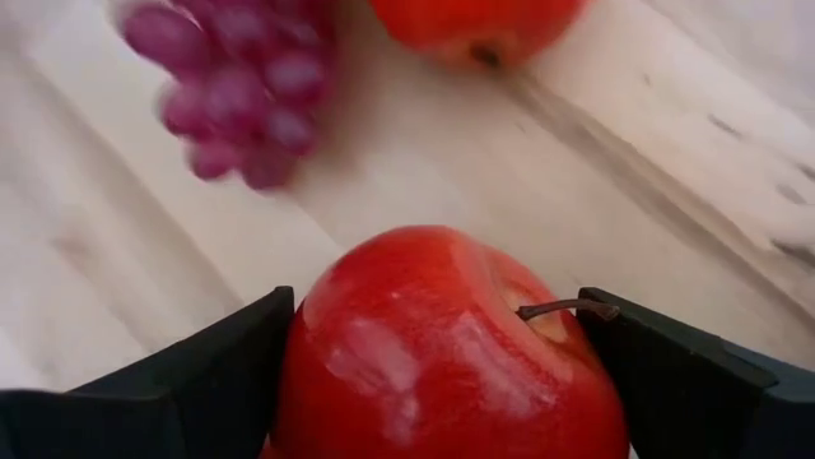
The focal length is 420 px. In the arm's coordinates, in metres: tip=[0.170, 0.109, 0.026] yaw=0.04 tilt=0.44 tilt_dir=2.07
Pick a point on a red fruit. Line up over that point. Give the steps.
Red fruit: pixel (488, 33)
Where the gripper would land: (444, 302)
Gap right in the image ≈ 0.012 m
Gap up in the image ≈ 0.073 m
Image right, in the arm's axes = (cos(yaw), sin(yaw)) = (cos(0.04), sin(0.04)) = (0.999, 0.040)
Image up, in the arm's axes = (-sin(yaw), cos(yaw)) = (-0.040, 0.999)
Move = gap right * image right + gap up * image up = 0.012 * (0.999, 0.040) + 0.073 * (-0.040, 0.999) = (0.009, 0.073) m
New position = tip + move = (0.170, 0.109) + (0.009, 0.073) = (0.179, 0.182) m
Length of the move = sqrt(0.009^2 + 0.073^2) = 0.074 m
Lined up before the move (within 0.02 m)? 0.074 >= 0.02, so no
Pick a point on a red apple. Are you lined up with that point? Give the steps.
Red apple: pixel (425, 378)
Where the gripper would land: (444, 302)
Gap right in the image ≈ 0.001 m
Gap up in the image ≈ -0.008 m
Image right, in the arm's axes = (cos(yaw), sin(yaw)) = (cos(0.04), sin(0.04)) = (0.999, 0.040)
Image up, in the arm's axes = (-sin(yaw), cos(yaw)) = (-0.040, 0.999)
Move = gap right * image right + gap up * image up = 0.001 * (0.999, 0.040) + (-0.008) * (-0.040, 0.999) = (0.001, -0.008) m
New position = tip + move = (0.170, 0.109) + (0.001, -0.008) = (0.171, 0.101) m
Length of the move = sqrt(0.001^2 + (-0.008)^2) = 0.008 m
Lined up (within 0.02 m)? 0.008 < 0.02, so yes
